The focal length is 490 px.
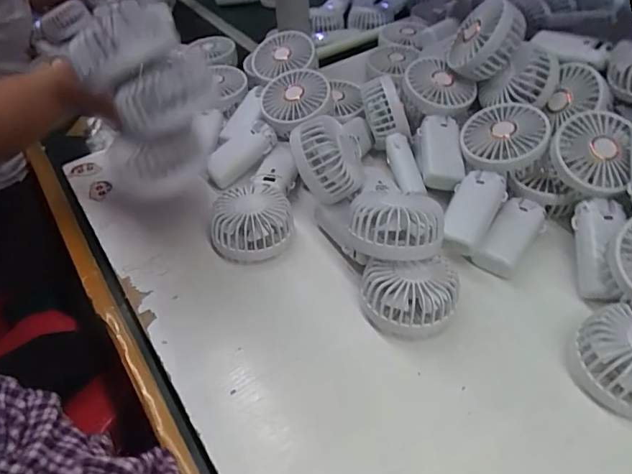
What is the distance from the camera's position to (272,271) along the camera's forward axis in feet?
1.668

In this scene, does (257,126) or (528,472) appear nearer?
(528,472)

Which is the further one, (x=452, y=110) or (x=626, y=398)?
(x=452, y=110)

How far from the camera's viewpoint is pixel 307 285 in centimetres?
48.7

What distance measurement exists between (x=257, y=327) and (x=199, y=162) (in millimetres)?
162

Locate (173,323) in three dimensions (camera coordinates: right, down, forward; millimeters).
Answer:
(-136, 83, 463)

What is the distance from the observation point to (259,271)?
0.510m

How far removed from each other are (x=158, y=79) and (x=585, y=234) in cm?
40.8

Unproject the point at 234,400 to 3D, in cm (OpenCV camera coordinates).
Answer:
(-6.8, 13.7, 40.5)

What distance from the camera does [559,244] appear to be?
51.2cm

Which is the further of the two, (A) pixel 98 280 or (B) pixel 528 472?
(A) pixel 98 280

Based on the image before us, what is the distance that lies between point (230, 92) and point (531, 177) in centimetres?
41.6

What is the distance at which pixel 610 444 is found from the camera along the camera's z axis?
37.5 cm

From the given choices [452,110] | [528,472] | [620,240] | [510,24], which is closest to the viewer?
[528,472]

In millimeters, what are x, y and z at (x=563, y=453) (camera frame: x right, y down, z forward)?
(187, 164, 370)

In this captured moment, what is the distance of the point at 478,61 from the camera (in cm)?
54.7

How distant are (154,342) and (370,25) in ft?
2.502

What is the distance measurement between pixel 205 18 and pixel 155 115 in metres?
0.813

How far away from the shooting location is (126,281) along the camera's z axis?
0.499 m

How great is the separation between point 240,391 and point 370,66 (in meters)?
0.536

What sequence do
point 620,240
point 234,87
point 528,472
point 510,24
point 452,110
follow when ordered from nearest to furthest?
point 528,472 → point 620,240 → point 510,24 → point 452,110 → point 234,87

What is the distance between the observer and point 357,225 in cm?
43.8

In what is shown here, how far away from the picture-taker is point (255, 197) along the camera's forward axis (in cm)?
52.1
